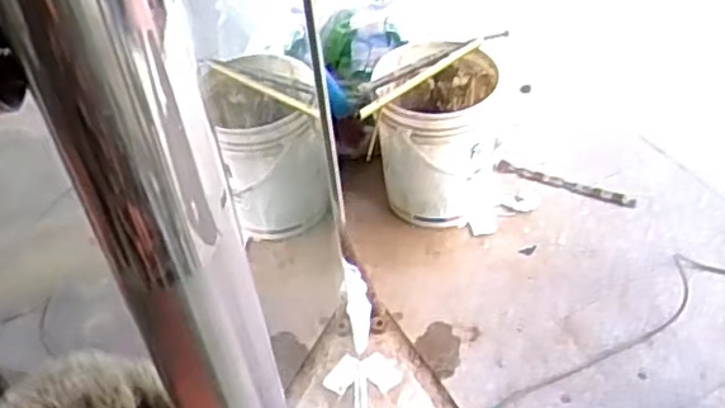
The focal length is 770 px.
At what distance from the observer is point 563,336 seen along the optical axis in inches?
66.39

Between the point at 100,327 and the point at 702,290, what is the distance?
1347 millimetres

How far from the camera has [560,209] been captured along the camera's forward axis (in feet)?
6.359

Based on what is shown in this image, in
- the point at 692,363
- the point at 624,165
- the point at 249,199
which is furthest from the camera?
the point at 624,165

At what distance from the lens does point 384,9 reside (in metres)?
2.077

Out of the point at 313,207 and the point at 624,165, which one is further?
the point at 624,165

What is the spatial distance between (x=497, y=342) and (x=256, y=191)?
2.092ft

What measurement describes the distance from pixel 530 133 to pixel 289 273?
813 millimetres

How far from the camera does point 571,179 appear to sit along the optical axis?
2.000 meters

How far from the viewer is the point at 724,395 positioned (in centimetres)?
150.1

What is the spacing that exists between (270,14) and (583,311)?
129.0 centimetres

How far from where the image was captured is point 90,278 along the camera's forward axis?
171.9 cm

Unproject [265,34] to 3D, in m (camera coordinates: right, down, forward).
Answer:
(-0.297, -0.518, 2.347)

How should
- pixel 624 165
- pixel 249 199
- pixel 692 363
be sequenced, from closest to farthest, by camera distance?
pixel 692 363
pixel 249 199
pixel 624 165

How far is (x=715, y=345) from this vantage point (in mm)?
1605

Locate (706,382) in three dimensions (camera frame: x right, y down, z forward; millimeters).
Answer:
(694, 359, 1547)

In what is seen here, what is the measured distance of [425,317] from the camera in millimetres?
1755

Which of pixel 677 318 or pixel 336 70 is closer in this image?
pixel 677 318

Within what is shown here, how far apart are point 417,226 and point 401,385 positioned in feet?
1.523

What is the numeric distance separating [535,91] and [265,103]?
816mm

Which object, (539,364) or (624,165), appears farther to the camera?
(624,165)

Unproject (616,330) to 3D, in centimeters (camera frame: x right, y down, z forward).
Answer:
(54.8, 27.2, 165.4)

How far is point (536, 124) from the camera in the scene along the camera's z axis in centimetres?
216.4
